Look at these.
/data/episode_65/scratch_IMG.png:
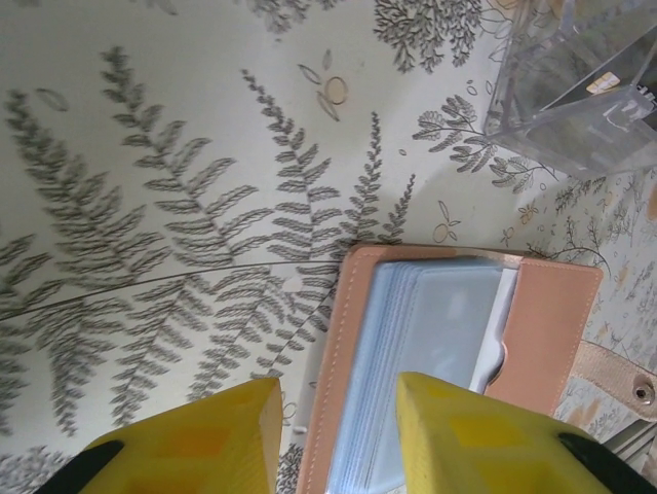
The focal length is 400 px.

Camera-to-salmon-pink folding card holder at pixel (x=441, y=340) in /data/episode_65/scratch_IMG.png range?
155 mm

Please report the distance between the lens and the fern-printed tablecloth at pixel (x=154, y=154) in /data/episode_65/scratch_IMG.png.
90 mm

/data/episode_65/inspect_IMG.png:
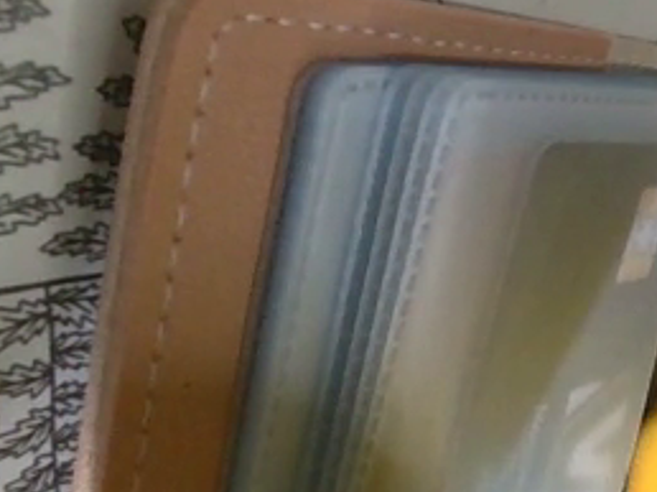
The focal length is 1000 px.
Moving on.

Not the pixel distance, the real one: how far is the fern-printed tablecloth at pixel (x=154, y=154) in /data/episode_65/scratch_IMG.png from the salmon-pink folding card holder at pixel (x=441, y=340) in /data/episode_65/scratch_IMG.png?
119 mm

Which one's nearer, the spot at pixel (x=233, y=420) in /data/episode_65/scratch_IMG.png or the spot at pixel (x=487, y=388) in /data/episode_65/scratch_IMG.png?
the spot at pixel (x=233, y=420) in /data/episode_65/scratch_IMG.png

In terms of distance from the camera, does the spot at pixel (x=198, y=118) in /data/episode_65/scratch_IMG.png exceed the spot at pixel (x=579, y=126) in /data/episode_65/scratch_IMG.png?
no

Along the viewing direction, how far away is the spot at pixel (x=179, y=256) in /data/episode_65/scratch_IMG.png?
101 mm

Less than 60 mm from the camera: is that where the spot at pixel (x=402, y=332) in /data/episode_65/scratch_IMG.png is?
no

